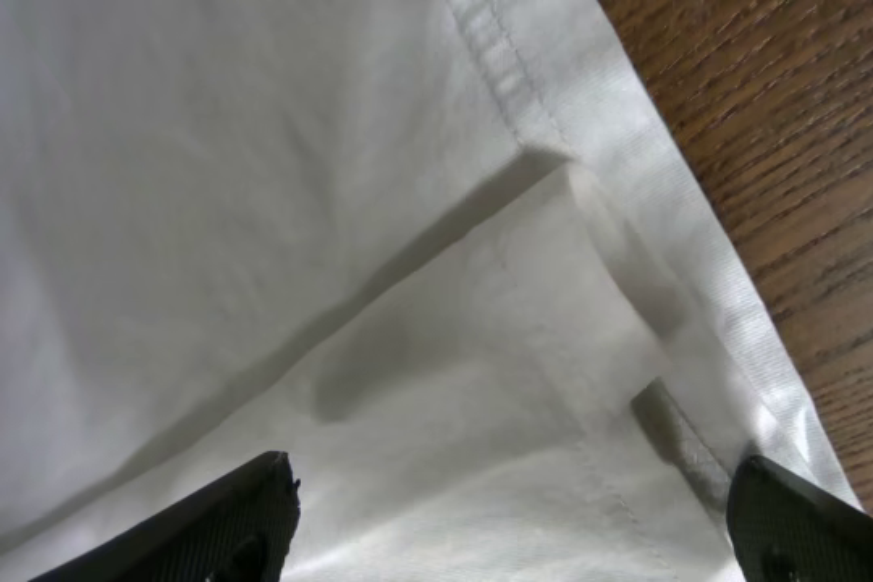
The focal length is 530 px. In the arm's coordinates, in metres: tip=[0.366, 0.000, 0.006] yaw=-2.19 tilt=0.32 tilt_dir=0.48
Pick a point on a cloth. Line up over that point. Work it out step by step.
Cloth: pixel (311, 280)
Spot straight below the gripper: (529, 443)
Error right in the picture ≈ -0.049 m
Error up in the picture ≈ 0.030 m
Picture right, in the arm's axes = (cos(yaw), sin(yaw)) = (cos(-2.19), sin(-2.19)) = (-0.580, -0.814)
Picture up, in the arm's axes = (-sin(yaw), cos(yaw)) = (0.814, -0.580)
Move = error right × picture right + error up × picture up = -0.049 × (-0.580, -0.814) + 0.030 × (0.814, -0.580) = (0.053, 0.022) m
Target = tip + move = (0.366, 0.000) + (0.053, 0.022) = (0.419, 0.022) m
Distance to move = √(0.053² + 0.022²) = 0.057 m
Lined up before the move (within 0.02 m)? 0.057 ≥ 0.02, so no
